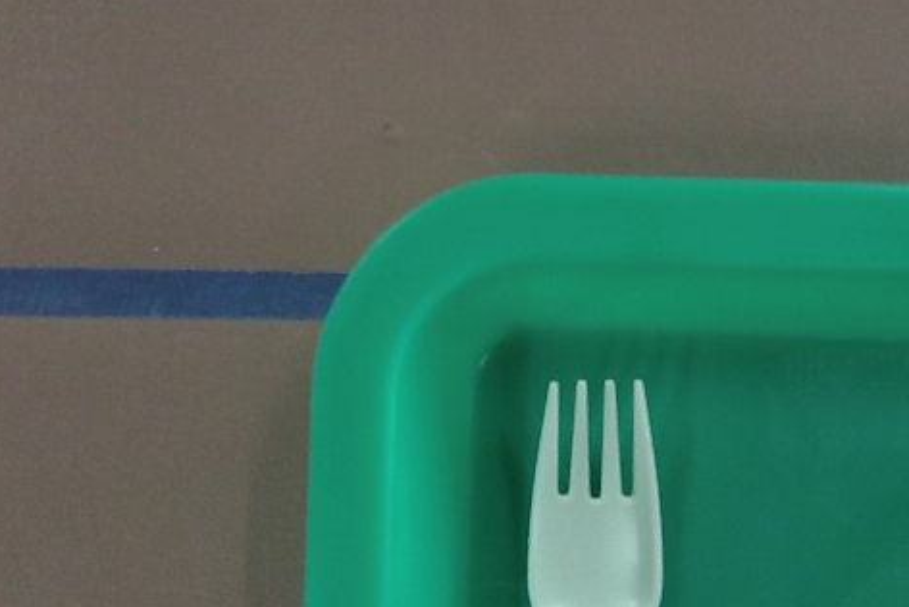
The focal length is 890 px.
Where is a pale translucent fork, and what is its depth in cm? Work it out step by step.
Position in the image: (596, 546)
Edge pixels: (532, 604), (659, 604)
Size in the image = 659 - 532 = 127 px
Physical size: about 2.3 cm
Depth = focal length * physical size / size in the image = 890 * 2.3 / 127 = 16.1 cm
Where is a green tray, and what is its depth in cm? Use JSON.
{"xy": [904, 378], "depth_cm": 17.5}
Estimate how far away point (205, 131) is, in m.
0.178
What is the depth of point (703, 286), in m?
0.156
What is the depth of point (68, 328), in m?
0.179
